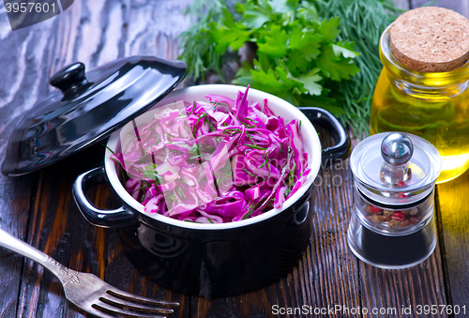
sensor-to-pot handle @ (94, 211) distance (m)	0.34
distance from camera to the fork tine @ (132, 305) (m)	0.36
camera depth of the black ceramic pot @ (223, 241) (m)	0.34
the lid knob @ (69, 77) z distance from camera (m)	0.38
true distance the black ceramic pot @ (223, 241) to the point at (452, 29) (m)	0.16
